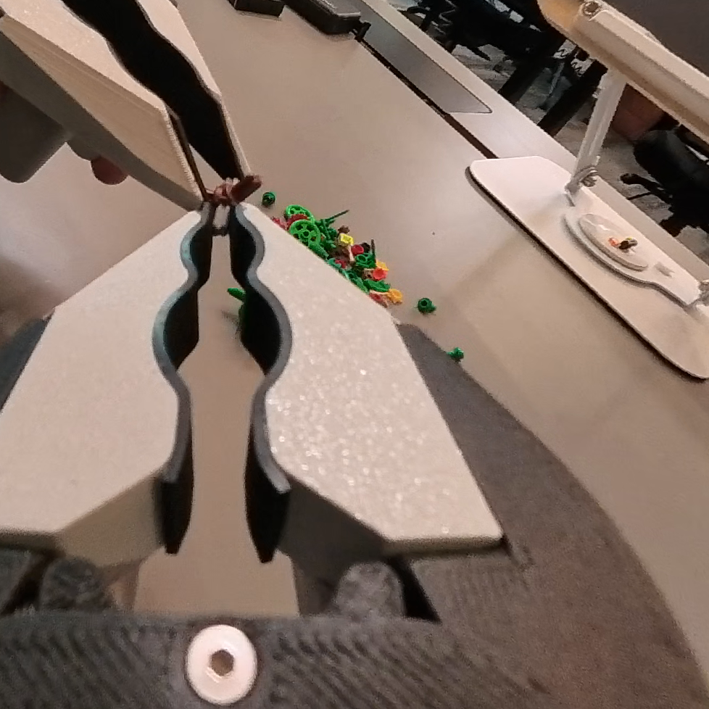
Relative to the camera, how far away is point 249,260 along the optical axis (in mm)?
116

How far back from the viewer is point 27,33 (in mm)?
113

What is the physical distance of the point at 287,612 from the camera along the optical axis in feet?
0.66

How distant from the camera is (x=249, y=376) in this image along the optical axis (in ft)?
0.81

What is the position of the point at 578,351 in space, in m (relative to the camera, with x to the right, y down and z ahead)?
(0.128, -0.009, 0.405)

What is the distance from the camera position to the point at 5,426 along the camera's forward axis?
0.230ft

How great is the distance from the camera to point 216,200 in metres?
0.14

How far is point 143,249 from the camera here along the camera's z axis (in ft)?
0.34

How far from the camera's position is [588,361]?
1.325ft

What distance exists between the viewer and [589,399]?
1.236 feet

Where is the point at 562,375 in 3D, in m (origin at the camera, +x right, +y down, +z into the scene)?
(0.111, 0.005, 0.379)
